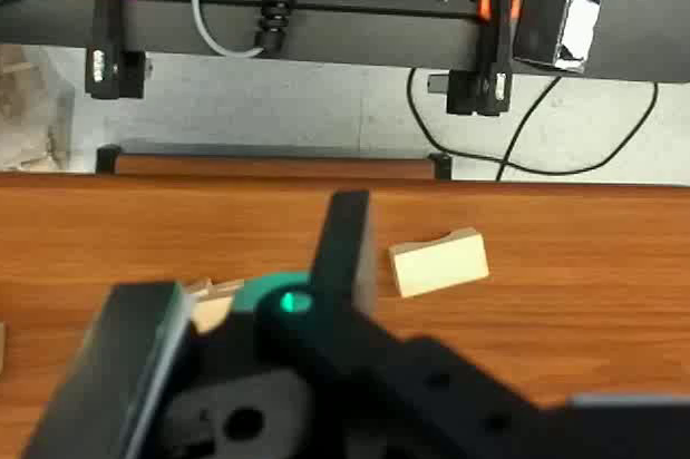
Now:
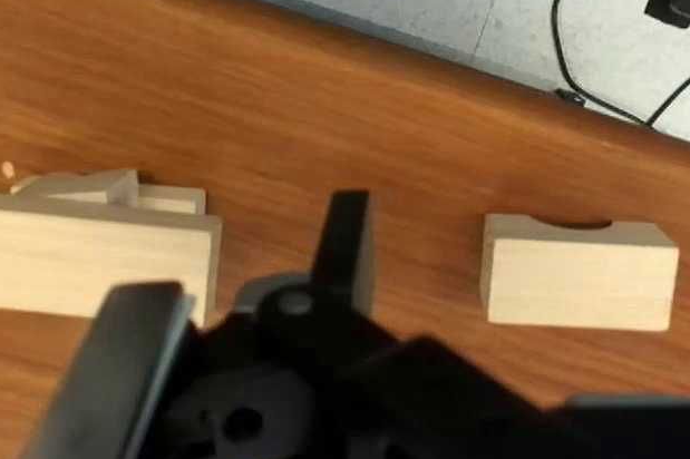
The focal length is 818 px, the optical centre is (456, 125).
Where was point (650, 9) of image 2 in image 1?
[449, 109]
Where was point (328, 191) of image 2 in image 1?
[305, 258]
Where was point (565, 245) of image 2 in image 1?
[426, 246]
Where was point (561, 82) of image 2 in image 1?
[430, 148]
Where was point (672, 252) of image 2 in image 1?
[473, 234]
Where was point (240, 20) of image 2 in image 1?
[238, 187]
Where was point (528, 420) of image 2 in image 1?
on the gripper
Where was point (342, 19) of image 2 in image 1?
[249, 149]
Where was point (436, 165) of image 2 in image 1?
hidden
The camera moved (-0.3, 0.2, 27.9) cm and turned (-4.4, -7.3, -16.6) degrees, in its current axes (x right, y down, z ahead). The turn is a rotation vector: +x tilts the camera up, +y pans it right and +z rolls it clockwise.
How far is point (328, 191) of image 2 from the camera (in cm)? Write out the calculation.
Match in image 1: (305, 258)
Lens distortion: small
Corrected for the turn = (305, 258) rotated by (4.4, 7.3, 16.6) degrees = (388, 161)
Disparity in x = 388 - 328 = 60 px
Pixels from centre = 388 - 456 = -68 px
Depth = (focal length × move right - pixels from centre × move ahead) / disparity = (818 × (-0.3) - (-68) × 27.9) / 60 = (-245.4 - (-1897.2)) / 60 = 1651.8 / 60 = 27.5 cm
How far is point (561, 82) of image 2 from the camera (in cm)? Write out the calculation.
Match in image 1: (430, 148)
Lens distortion: small
Corrected for the turn = (430, 148) rotated by (4.4, 7.3, 16.6) degrees = (537, 93)
Disparity in x = 537 - 561 = -24 px
Pixels from centre = 537 - 456 = 81 px
Depth = (focal length × move right - pixels from centre × move ahead) / disparity = (818 × (-0.3) - 81 × 27.9) / (-24) = (-245.4 - 2259.9) / (-24) = -2505.3 / (-24) = 104.4 cm
